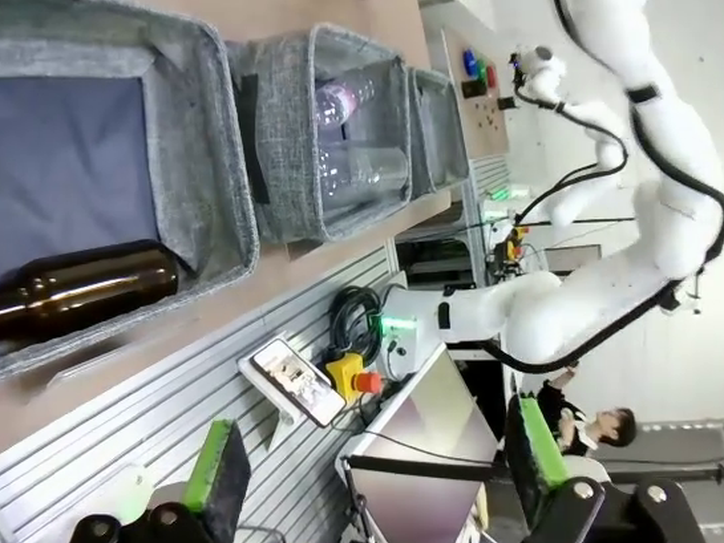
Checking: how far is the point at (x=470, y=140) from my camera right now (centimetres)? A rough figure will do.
203 cm

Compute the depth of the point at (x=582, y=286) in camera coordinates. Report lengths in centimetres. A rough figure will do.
82 cm

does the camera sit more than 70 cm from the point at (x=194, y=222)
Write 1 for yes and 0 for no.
0

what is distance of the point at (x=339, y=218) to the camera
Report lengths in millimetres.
578 mm

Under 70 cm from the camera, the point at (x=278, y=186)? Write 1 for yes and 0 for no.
1

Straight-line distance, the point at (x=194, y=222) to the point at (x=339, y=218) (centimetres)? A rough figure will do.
21 cm

